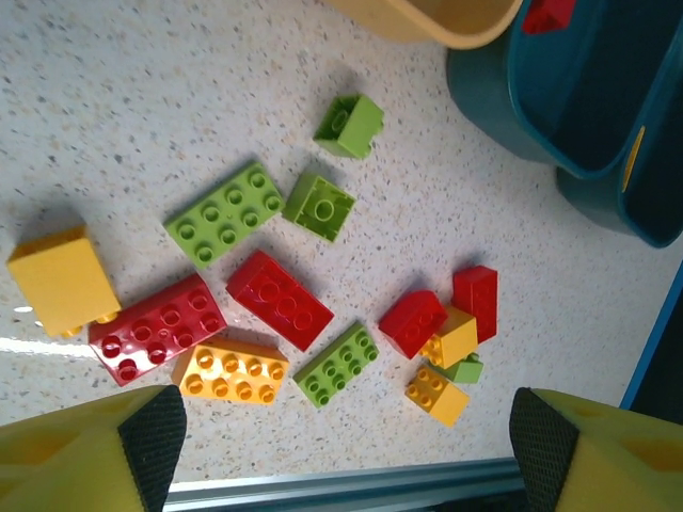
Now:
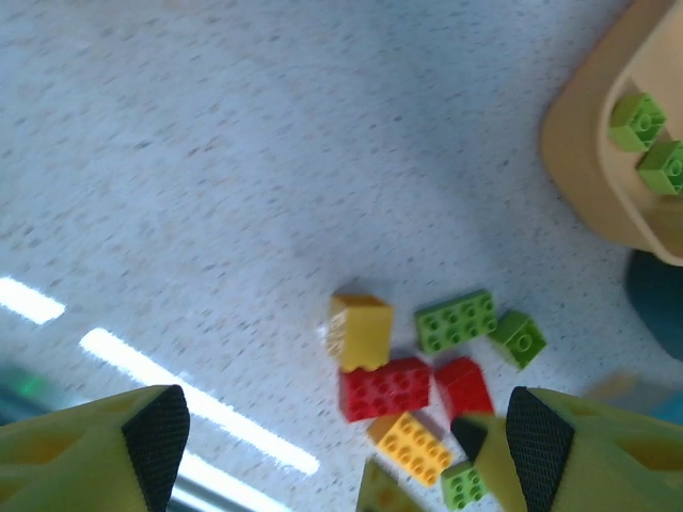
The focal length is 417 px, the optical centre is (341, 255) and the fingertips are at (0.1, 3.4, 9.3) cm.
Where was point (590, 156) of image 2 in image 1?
out of view
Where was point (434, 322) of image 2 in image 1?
[186, 228]
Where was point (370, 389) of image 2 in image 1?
[129, 340]
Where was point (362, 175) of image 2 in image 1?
out of view
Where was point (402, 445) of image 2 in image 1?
[213, 378]
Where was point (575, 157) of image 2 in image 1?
out of view
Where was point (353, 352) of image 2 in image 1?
[57, 313]
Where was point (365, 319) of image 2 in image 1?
[45, 267]
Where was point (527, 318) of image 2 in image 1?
[315, 179]
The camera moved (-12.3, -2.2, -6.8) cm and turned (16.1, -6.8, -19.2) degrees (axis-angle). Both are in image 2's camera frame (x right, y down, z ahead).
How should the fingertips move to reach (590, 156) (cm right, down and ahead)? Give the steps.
In image 1: out of view, so can't triangulate
Depth ≈ 26.2 cm
Right of the camera ≈ 15.9 cm
Down from the camera ≈ -6.3 cm
Offset = (right, down, depth) - fingertips = (15.9, -6.3, 26.2) - (0.1, 3.4, 9.3) = (15.8, -9.7, 16.9) cm
Between the fingers? no
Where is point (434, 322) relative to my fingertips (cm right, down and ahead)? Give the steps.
In image 1: (186, 228)
Lens distortion: small
Corrected for the turn = (186, 228) rotated by (-16.1, 6.8, 19.2) degrees = (237, 303)
Parallax in x = 237 - 434 = -197 px
Pixels from centre = 237 - 341 = -104 px
Depth = (focal length × move right - pixels from centre × move ahead) / parallax = (417 × (-12.3) - (-104) × (-6.8)) / (-197) = (-5129.1 - 707.2) / (-197) = -5836.3 / (-197) = 29.6 cm
Right of the camera = (x - centre x) × depth / focal length = (434 - 341) × 29.6 / 417 = 6.6 cm
Down from the camera = (y - centre y) × depth / focal length = (322 - 255) × 29.6 / 417 = 4.8 cm
Offset = (right, down, depth) - fingertips = (6.6, 4.8, 29.6) - (0.1, 3.4, 9.3) = (6.5, 1.4, 20.3) cm
Between the fingers? no
